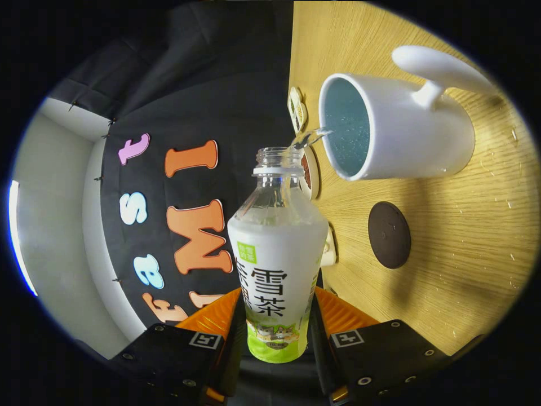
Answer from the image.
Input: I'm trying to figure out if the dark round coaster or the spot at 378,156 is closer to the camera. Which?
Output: The spot at 378,156.
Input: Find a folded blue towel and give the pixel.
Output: No folded blue towel in this image.
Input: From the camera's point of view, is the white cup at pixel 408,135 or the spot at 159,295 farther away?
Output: The spot at 159,295.
